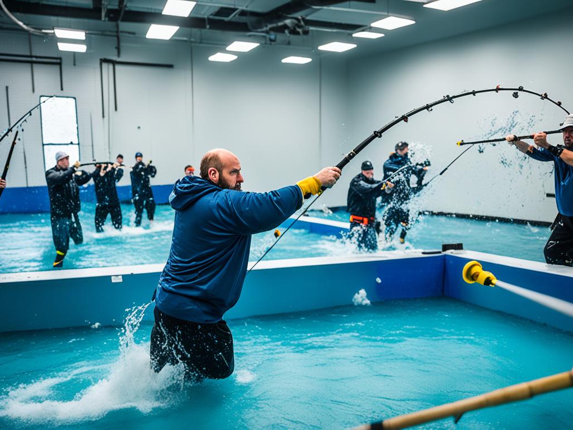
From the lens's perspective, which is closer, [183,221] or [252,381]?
[183,221]

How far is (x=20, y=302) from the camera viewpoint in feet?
14.4

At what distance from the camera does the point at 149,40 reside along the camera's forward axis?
14.9 meters

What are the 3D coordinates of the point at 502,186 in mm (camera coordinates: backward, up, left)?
(-11852, 684, -5238)

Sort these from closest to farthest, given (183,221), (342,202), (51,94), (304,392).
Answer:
1. (183,221)
2. (304,392)
3. (51,94)
4. (342,202)

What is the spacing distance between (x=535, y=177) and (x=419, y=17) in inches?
179

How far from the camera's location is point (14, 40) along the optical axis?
13378 millimetres

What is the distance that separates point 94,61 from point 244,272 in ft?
43.9

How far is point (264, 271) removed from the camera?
4756 millimetres

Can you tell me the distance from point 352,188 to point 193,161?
9673 mm

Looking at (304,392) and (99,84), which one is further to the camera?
(99,84)

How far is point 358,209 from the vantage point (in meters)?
7.08

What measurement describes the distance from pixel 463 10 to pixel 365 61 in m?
5.45

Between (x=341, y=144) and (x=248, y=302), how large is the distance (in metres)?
13.3

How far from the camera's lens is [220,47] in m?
15.4

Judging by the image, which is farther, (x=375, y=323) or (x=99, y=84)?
(x=99, y=84)

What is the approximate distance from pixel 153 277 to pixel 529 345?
3.28 meters

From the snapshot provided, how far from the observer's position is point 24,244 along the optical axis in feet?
31.5

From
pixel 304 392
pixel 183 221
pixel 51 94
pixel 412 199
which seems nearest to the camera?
pixel 183 221

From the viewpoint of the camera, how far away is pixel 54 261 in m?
7.64

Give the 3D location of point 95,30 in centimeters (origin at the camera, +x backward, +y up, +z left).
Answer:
(-1399, 512, 529)

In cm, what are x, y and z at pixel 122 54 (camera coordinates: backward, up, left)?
(-1459, 467, 476)

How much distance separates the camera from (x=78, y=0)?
11.7 meters
